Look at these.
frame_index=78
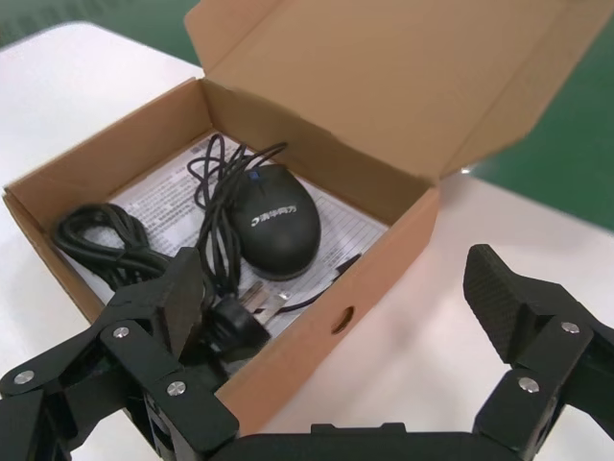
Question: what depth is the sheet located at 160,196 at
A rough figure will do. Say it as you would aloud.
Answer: thirty-five centimetres

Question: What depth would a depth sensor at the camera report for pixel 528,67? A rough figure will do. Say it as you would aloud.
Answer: twenty-seven centimetres

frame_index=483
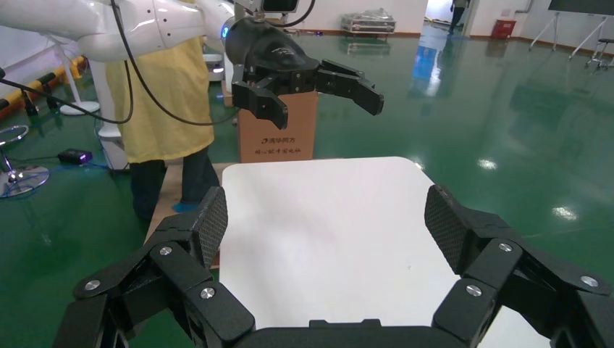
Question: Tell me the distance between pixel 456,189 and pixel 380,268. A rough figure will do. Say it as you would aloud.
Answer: one hundred ninety centimetres

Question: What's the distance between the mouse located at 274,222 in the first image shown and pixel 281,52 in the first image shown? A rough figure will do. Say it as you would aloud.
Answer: sixteen centimetres

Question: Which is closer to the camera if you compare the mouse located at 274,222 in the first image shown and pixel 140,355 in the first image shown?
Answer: pixel 140,355 in the first image shown

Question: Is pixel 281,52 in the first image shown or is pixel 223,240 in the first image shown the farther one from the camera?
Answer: pixel 281,52 in the first image shown

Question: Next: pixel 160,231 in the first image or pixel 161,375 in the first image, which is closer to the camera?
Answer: pixel 161,375 in the first image

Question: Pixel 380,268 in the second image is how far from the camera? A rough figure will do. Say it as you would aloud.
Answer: sixty-two centimetres

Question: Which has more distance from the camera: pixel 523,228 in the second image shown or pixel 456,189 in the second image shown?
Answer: pixel 456,189 in the second image shown

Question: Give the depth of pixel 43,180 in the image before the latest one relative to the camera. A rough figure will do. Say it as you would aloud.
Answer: thirty-two centimetres

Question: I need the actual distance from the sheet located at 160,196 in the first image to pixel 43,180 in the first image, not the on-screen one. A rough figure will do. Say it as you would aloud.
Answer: nine centimetres

